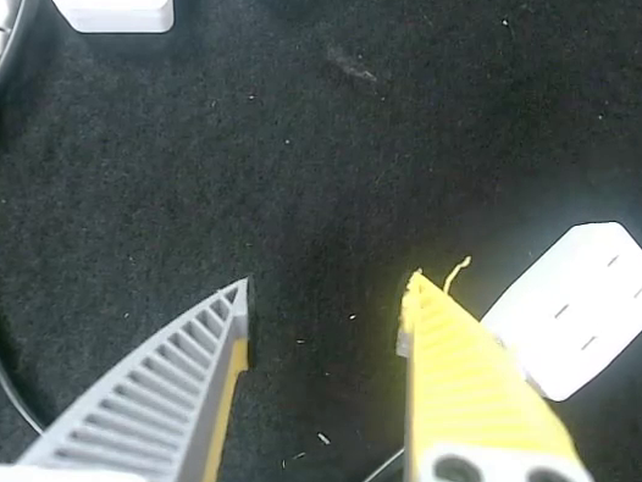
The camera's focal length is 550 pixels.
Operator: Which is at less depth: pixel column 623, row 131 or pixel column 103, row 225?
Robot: Going with pixel column 103, row 225.
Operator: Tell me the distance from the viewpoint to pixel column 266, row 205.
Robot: About 16.9 cm from the camera.
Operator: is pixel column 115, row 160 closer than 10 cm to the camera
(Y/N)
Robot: N
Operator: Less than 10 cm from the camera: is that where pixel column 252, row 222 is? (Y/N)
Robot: N
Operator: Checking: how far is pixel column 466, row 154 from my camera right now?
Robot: 18.0 cm.
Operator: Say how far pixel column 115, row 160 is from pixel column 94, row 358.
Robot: Around 5.7 cm.
